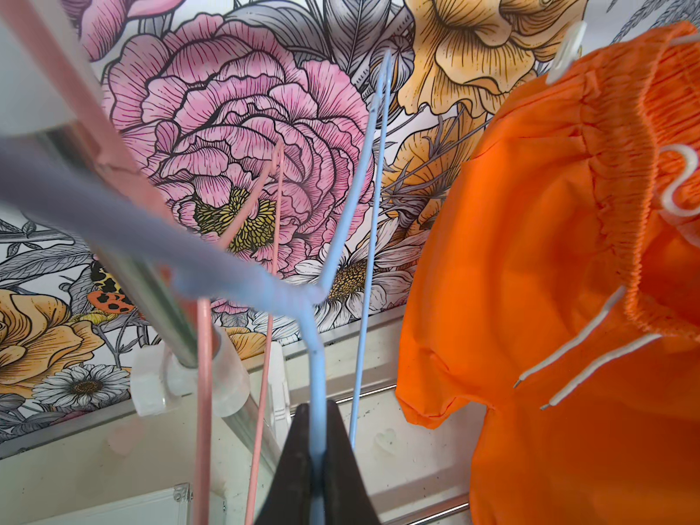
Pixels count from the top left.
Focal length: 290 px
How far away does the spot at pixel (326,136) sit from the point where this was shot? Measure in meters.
~0.322 m
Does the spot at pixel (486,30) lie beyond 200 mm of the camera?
Yep
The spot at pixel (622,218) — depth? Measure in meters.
~0.225 m
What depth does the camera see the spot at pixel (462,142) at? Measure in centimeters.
~41.4 cm
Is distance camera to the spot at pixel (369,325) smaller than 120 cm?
Yep
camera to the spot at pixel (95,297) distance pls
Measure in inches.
~12.9 in
